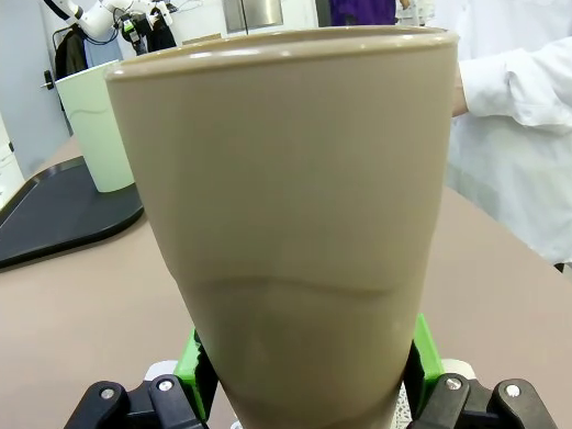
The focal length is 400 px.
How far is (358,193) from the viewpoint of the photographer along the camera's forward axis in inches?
2.57

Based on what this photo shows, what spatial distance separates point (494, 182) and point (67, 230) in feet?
1.892

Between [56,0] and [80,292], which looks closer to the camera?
[80,292]

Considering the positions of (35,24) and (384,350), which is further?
(35,24)

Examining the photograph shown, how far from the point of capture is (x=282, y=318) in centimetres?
8.1

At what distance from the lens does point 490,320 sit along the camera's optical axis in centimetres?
20.6

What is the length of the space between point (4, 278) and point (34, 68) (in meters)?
4.209

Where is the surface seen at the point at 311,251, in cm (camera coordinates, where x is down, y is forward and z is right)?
(0.7, 7.1, 0.4)

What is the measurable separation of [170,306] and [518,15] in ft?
1.806

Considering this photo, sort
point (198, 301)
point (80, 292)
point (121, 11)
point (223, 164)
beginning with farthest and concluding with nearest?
point (121, 11) > point (80, 292) > point (198, 301) > point (223, 164)

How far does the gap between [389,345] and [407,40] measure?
7.0cm

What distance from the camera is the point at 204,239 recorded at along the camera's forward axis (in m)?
0.072

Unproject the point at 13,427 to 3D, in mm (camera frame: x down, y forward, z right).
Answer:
(129, 179, -170)

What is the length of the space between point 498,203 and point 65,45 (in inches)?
162.61

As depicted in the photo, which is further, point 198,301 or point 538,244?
point 538,244

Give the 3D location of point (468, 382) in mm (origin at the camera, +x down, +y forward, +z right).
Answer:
(43, 88, 46)

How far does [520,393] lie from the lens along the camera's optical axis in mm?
79

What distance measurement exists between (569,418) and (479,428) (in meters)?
0.112

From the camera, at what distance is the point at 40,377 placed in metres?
0.216

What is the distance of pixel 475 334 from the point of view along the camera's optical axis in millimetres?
201

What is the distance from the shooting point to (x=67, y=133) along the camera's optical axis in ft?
12.427

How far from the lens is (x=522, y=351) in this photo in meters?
0.181

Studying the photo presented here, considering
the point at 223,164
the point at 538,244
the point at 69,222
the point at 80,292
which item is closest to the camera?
the point at 223,164
